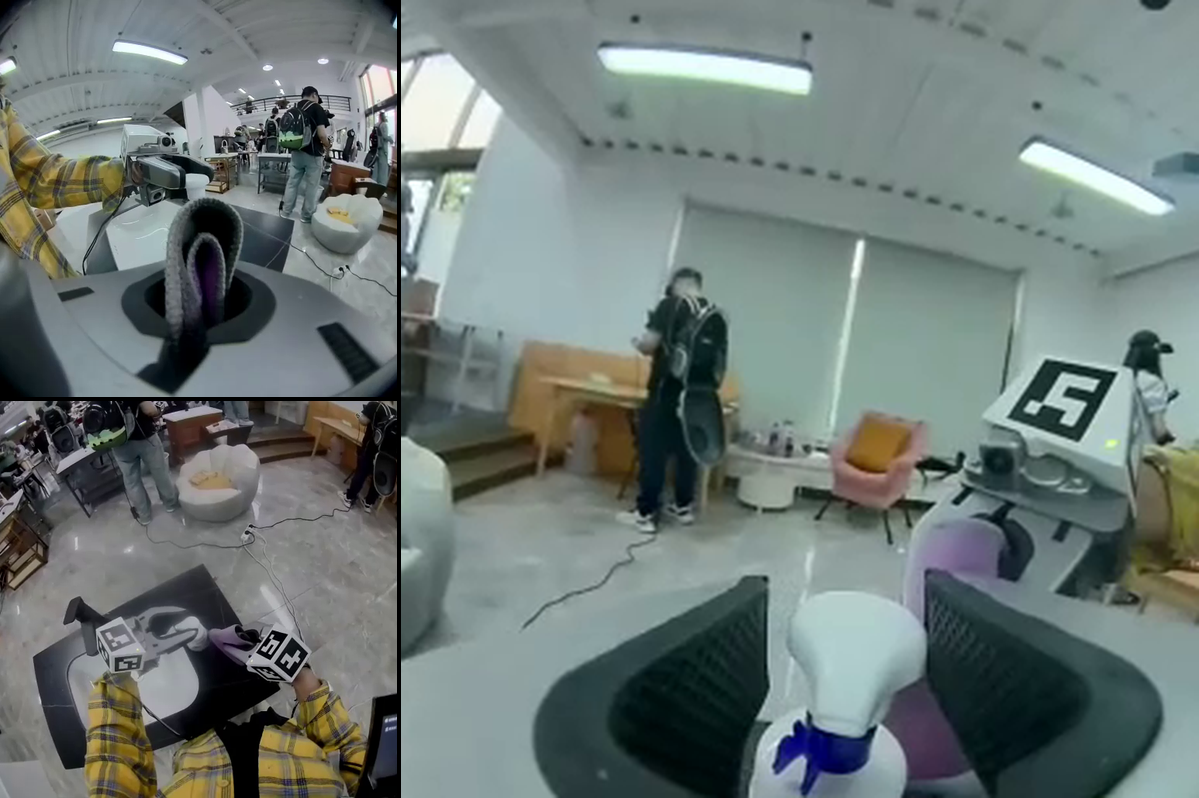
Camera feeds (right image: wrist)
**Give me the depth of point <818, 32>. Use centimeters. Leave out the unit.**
168.3

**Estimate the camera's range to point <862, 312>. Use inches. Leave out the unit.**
146.3

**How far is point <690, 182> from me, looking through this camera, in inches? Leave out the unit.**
134.8

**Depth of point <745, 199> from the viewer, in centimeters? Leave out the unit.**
346.1

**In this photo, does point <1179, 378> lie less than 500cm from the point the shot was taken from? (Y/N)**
Y

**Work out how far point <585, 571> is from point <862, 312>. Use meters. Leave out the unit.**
3.061

